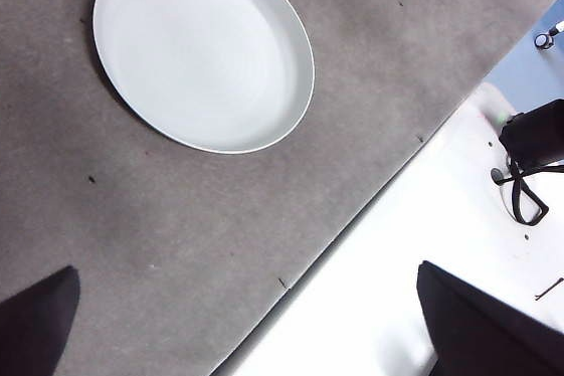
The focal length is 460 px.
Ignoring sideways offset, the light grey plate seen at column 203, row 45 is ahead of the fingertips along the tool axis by 0.284 meters.
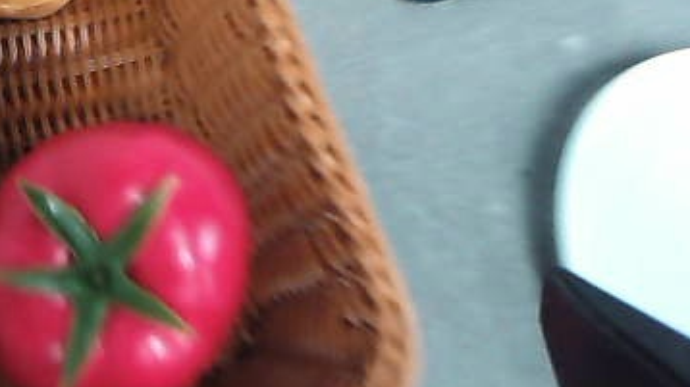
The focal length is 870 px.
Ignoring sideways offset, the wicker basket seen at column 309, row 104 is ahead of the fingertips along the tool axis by 0.148 meters.
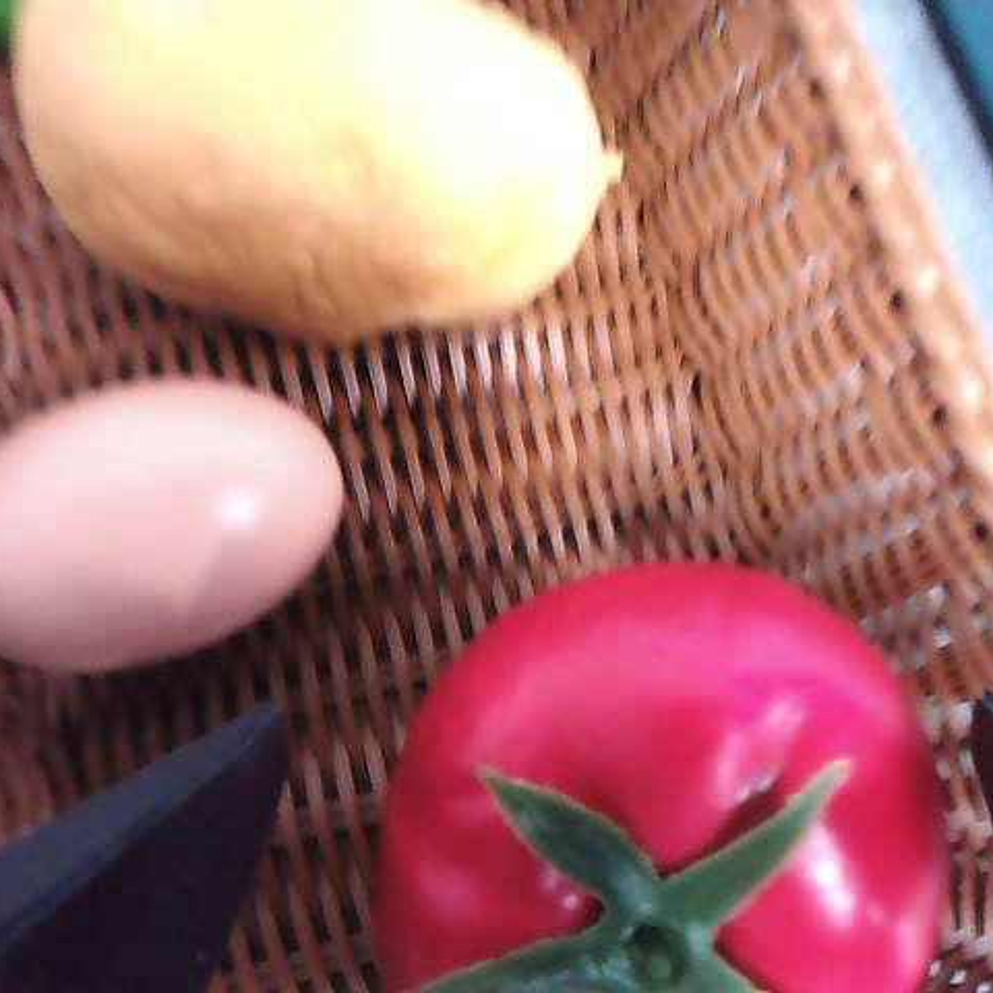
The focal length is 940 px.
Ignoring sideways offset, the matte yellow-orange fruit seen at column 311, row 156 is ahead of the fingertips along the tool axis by 0.047 meters.
